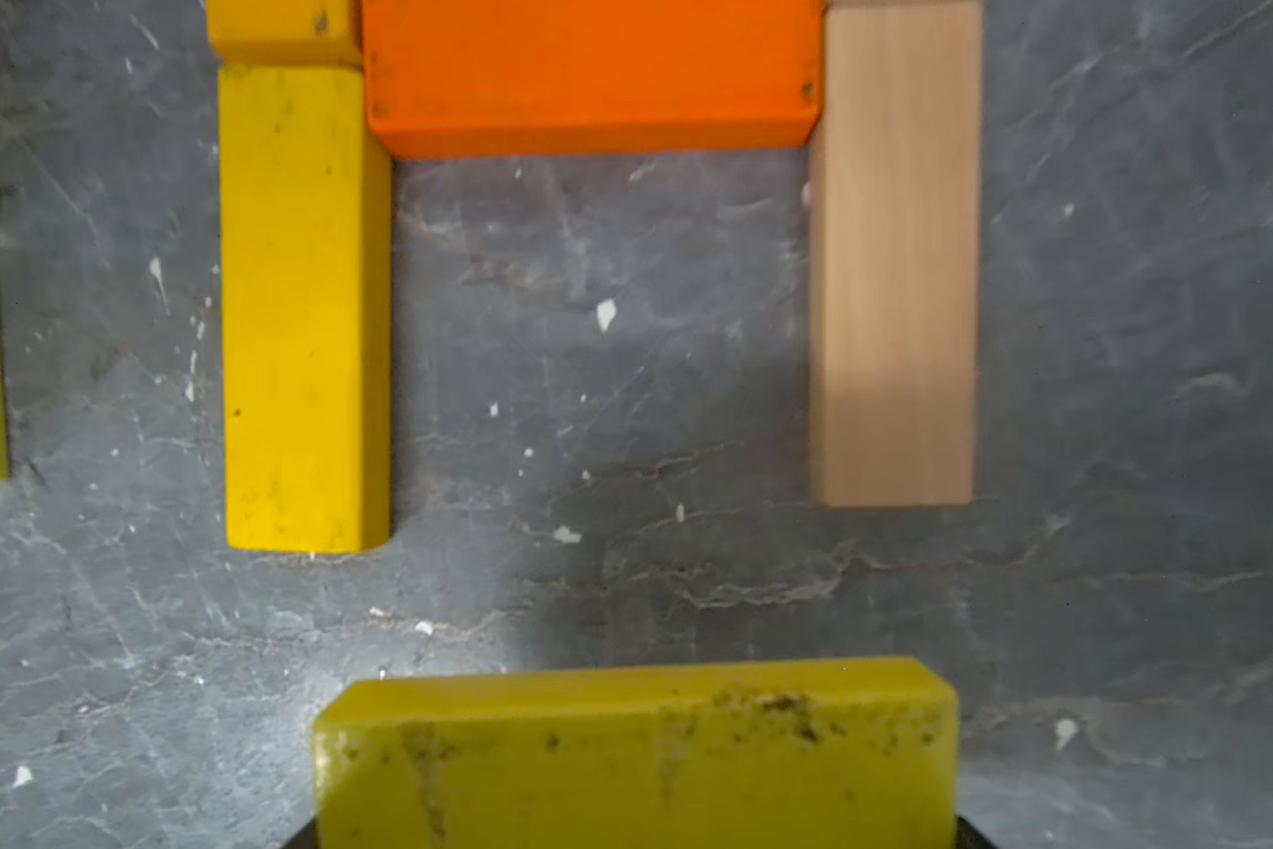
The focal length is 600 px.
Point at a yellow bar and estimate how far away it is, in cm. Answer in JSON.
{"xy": [302, 159], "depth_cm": 12.1}
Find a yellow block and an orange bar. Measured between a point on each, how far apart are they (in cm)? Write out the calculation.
Yellow block: at (568, 794), depth ~ 7.4 cm
Orange bar: at (509, 59), depth ~ 11.9 cm
Difference across the image ~ 11.7 cm
Depth difference = 11.9 - 7.4 = 4.5 cm
Distance = sqrt(difference across the image**2 + depth difference**2) = sqrt(11.7**2 + 4.5**2) = 12.5 cm
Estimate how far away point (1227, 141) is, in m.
0.127
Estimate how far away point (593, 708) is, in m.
0.073
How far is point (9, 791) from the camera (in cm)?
15.0
